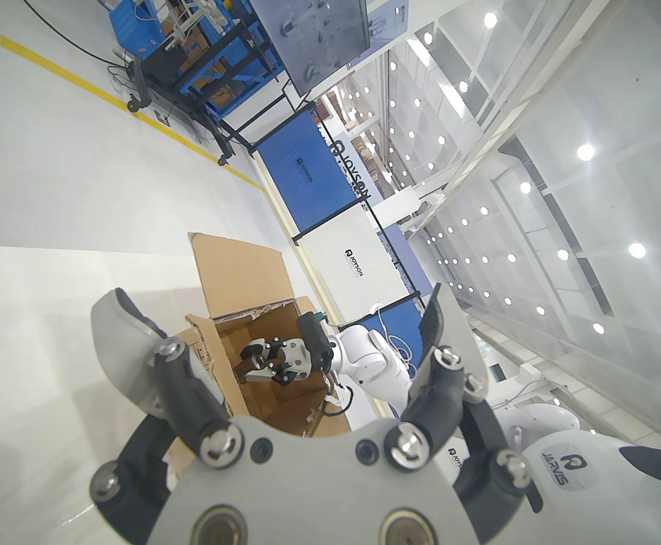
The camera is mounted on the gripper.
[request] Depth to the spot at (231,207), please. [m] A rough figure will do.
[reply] 2.26 meters
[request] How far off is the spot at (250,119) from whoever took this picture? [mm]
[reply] 3006 millimeters
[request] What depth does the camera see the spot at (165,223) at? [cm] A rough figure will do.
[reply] 143 centimeters
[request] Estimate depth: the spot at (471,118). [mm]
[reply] 4403 millimeters
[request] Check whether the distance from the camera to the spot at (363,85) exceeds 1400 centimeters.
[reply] no
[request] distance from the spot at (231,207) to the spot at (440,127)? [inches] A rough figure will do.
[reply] 203 inches
